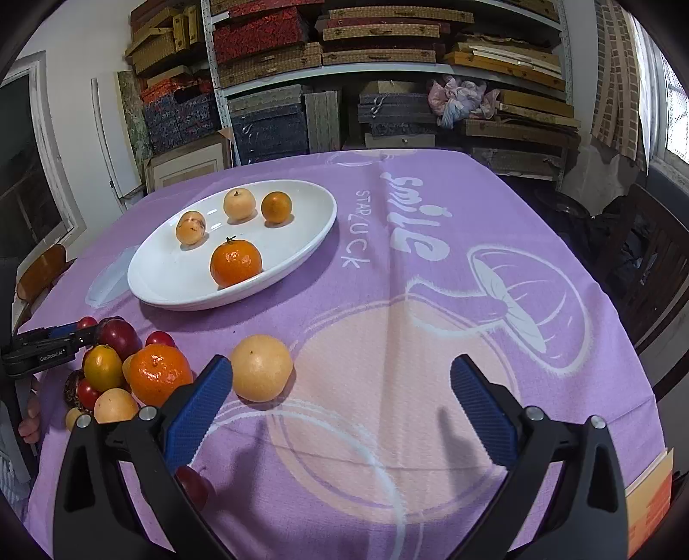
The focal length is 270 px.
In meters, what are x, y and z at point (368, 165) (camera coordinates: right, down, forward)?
(0.057, -0.235, 0.487)

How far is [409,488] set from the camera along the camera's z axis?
0.106 meters

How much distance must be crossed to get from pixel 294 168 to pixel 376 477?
0.557 meters

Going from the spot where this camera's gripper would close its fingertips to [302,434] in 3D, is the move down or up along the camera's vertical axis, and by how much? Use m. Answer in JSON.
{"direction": "down", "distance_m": 0.052}

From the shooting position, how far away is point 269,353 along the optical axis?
0.152 metres

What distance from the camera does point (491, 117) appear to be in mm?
910

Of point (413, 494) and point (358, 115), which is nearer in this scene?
point (413, 494)

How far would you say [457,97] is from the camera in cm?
89.9

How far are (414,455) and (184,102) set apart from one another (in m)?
1.777

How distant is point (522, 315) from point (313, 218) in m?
0.241

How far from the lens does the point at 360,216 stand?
323mm

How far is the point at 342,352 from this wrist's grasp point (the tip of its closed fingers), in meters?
0.051

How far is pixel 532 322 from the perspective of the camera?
0.572 feet

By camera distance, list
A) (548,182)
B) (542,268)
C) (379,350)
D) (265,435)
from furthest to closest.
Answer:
(548,182) → (542,268) → (379,350) → (265,435)

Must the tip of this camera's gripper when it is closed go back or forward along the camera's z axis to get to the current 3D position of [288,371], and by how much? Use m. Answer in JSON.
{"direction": "forward", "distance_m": 0.026}

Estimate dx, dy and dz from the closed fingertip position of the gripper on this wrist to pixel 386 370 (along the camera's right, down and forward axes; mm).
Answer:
(29, 20, 35)

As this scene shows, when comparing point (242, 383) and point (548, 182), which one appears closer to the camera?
point (242, 383)

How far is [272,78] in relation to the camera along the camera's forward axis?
0.971m

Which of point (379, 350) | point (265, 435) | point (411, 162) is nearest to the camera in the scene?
point (265, 435)

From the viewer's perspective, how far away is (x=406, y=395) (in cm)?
14.9

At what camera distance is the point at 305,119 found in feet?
3.772

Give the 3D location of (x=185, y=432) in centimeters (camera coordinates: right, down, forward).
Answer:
(-5.0, 4.8, 6.4)

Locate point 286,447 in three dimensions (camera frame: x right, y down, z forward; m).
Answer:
(-0.031, 0.095, 0.131)

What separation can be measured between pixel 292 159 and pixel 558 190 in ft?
4.839

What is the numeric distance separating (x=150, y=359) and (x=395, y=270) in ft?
0.686

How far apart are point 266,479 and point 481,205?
0.395 metres

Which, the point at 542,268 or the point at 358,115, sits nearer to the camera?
the point at 542,268
